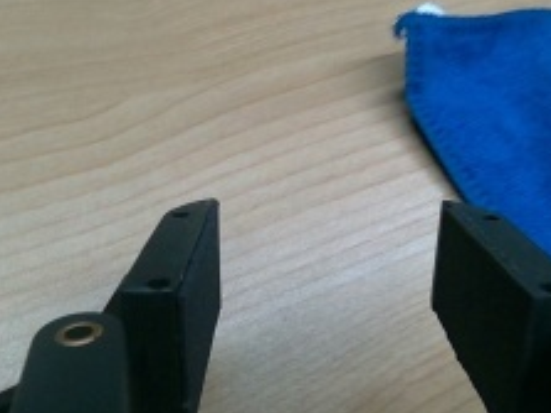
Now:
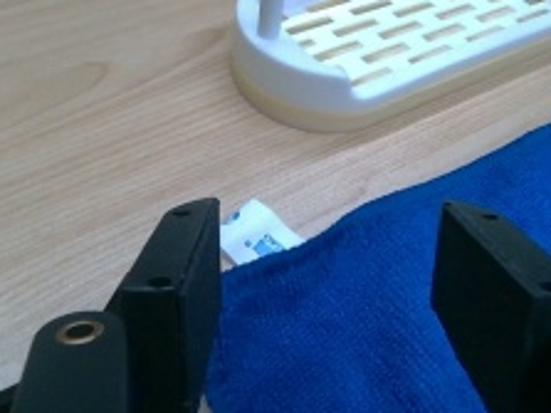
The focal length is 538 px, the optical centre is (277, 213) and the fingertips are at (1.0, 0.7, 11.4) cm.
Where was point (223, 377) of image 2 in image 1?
[417, 89]
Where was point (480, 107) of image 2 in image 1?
out of view
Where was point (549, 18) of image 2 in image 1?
out of view
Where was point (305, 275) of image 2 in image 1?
[475, 43]
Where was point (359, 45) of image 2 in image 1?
out of view
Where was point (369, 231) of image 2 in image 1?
[524, 28]
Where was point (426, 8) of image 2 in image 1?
out of view
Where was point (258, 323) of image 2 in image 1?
[441, 66]
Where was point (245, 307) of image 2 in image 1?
[433, 50]
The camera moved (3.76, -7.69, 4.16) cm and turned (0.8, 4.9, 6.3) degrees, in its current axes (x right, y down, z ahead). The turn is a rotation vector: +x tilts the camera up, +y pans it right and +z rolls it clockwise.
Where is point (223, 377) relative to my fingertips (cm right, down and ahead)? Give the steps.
Same point in image 1: (417, 89)
Lens distortion: small
Without the rotation = (417, 89) rotated by (-0.8, -4.9, -6.3) degrees = (355, 87)
Disparity in y = 87 - 377 = -290 px
Pixels from centre = 87 - 213 = -126 px
Depth = (focal length * move down - pixels from centre * move ahead) / disparity = (538 * (-7.69) - (-126) * 4.16) / (-290) = (-4137.22 - (-524.16)) / (-290) = -3613.06 / (-290) = 12.5 cm
Right of the camera = (x - centre x) * depth / focal length = (223 - 277) * 12.5 / 538 = -1.3 cm
Down from the camera = (y - centre y) * depth / focal length = (377 - 213) * 12.5 / 538 = 3.8 cm
Offset = (right, down, depth) - fingertips = (-1.3, 3.8, 12.5) - (1.0, 0.7, 11.4) = (-2.3, 3.1, 1.1) cm
Is that point where the fingertips would close? no
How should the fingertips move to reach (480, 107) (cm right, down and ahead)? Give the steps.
Same point in image 1: out of view, so can't triangulate
Depth ≈ 21.0 cm
Right of the camera = (x - centre x) * depth / focal length = (480 - 277) * 21.0 / 538 = 7.9 cm
Down from the camera = (y - centre y) * depth / focal length = (107 - 213) * 21.0 / 538 = -4.1 cm
Offset = (right, down, depth) - fingertips = (7.9, -4.1, 21.0) - (1.0, 0.7, 11.4) = (6.9, -4.8, 9.6) cm
Is that point where the fingertips would close? no
